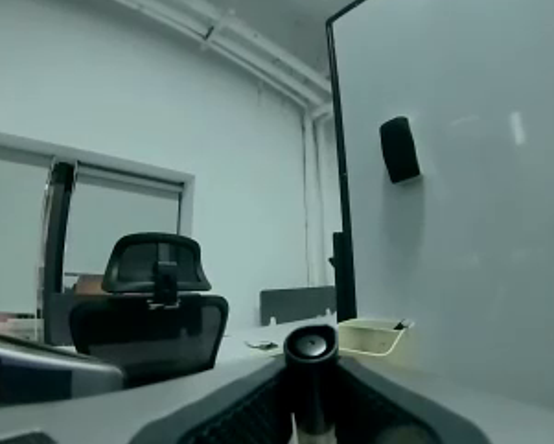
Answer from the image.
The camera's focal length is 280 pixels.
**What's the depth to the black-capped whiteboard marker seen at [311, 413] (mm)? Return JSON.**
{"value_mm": 92}

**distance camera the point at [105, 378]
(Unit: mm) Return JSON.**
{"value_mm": 146}

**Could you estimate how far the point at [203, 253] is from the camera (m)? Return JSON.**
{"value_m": 1.862}

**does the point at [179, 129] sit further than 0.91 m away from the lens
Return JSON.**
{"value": true}

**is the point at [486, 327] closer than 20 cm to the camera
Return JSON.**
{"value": false}

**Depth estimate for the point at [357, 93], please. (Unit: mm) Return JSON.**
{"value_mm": 535}

